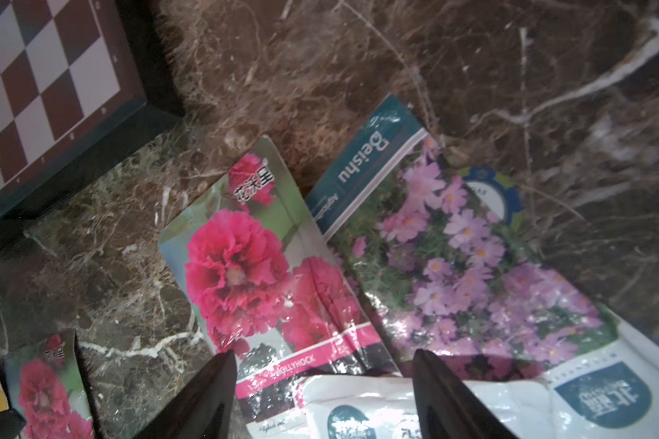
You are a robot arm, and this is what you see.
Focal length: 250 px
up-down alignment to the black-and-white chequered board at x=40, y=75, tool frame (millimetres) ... 98 up
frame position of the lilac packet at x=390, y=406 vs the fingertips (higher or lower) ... lower
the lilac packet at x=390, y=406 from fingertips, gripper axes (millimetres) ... 36 right; 47 down; 12 forward
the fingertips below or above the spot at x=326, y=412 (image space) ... above
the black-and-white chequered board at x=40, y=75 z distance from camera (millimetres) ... 159
